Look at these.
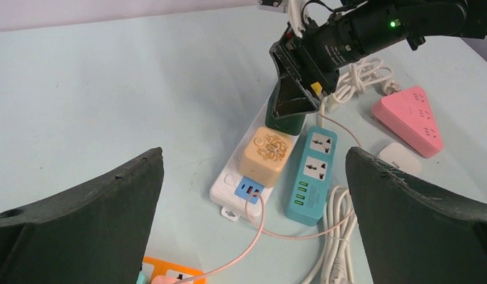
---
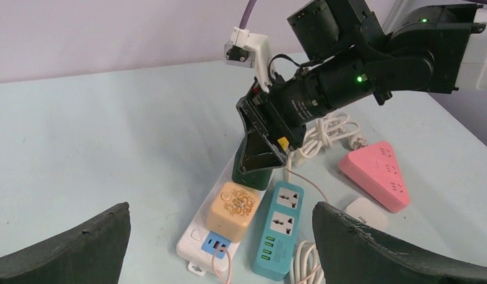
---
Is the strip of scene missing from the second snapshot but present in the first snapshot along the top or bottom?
bottom

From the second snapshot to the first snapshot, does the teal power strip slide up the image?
yes

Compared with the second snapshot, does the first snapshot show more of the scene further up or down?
down

